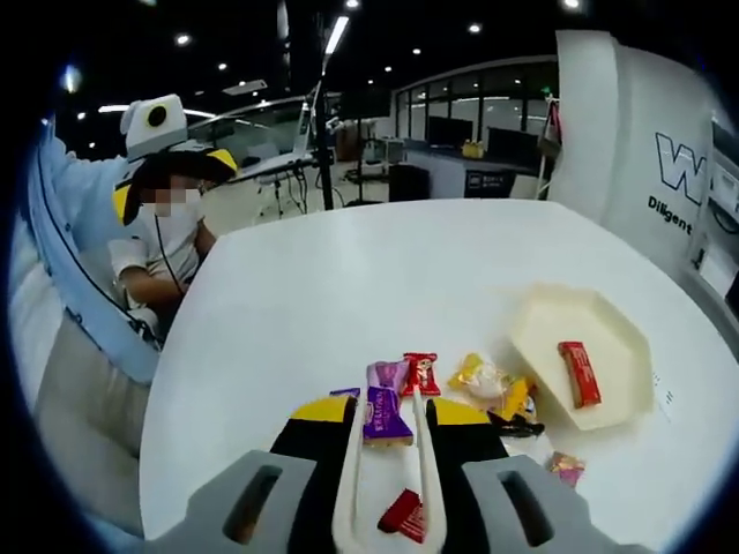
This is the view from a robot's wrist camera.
- What's the z-distance of the purple-wrapped candy at (385, 416) from the camera? Give it in metres. A rough figure will do. Digits only.
= 0.16
- How much distance separates the camera from the white table at (381, 277)? Give it in metres. A rough figure will do. Digits only.
= 0.34
- How far from the camera would you say the spot at pixel (462, 413) is? Give it in metres. A rough figure will do. Digits only.
= 0.09
